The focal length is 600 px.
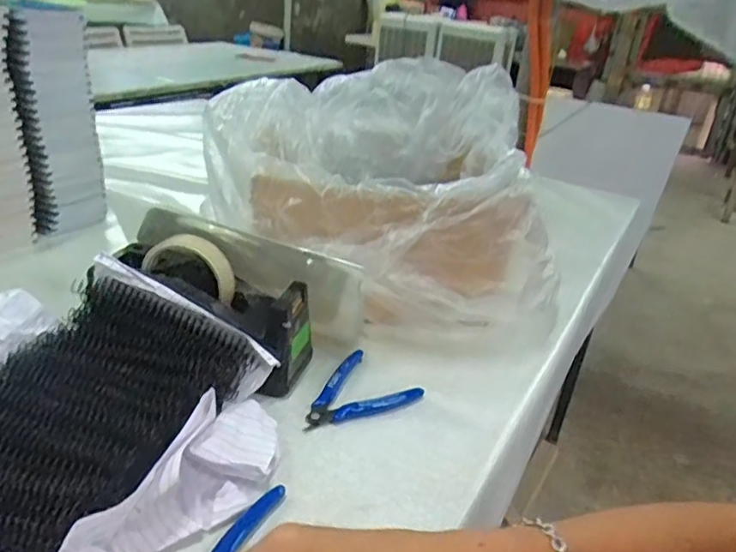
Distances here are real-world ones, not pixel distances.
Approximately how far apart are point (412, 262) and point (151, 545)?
323mm

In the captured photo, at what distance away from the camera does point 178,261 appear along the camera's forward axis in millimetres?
552

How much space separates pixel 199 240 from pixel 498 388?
0.317 metres

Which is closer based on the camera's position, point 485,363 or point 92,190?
point 485,363

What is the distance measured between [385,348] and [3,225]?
491 mm

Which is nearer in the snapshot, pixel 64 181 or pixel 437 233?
pixel 437 233

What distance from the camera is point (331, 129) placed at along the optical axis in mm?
796

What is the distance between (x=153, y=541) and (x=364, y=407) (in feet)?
0.660

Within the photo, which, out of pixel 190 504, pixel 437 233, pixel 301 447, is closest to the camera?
pixel 190 504

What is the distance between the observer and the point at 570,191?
1.108 meters

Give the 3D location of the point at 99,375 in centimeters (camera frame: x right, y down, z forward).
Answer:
(-21.0, 7.8, 46.9)

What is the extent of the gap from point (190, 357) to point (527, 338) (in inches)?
14.12

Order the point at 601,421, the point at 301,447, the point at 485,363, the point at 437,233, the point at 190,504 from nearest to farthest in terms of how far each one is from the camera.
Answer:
the point at 190,504, the point at 301,447, the point at 437,233, the point at 485,363, the point at 601,421

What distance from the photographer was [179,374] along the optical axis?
18.51 inches

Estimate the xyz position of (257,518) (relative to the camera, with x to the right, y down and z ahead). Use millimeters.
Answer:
(-79, 174, 429)

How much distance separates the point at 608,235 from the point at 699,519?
770 millimetres

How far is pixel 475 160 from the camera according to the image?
723 millimetres

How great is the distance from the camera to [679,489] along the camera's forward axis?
1.517 meters

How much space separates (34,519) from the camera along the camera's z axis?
354 mm

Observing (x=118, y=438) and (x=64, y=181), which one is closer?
(x=118, y=438)

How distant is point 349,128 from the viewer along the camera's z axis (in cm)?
79.6

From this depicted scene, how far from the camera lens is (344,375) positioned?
0.573m

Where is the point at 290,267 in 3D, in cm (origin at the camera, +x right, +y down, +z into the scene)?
(-7.2, -0.8, 55.3)
